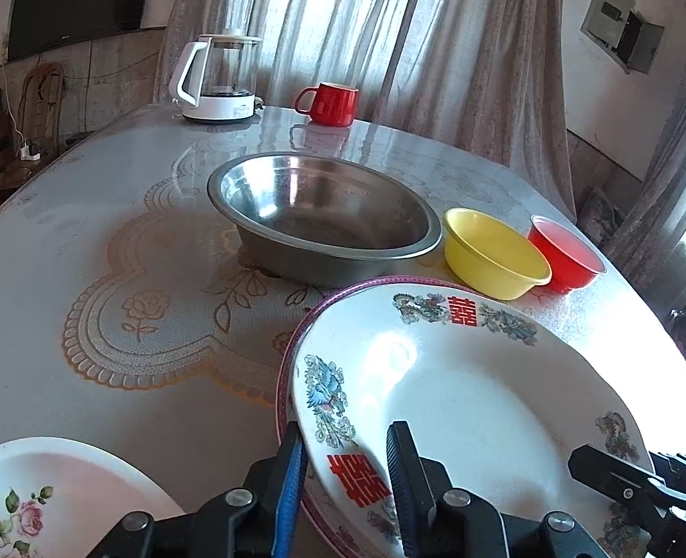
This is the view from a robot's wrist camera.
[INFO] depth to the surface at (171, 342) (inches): 7
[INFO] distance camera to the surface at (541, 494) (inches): 5
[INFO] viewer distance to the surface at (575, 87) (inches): 68
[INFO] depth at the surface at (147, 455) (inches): 5
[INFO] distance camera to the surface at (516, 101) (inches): 59
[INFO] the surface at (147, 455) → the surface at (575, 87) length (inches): 106
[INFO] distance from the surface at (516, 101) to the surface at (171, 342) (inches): 75
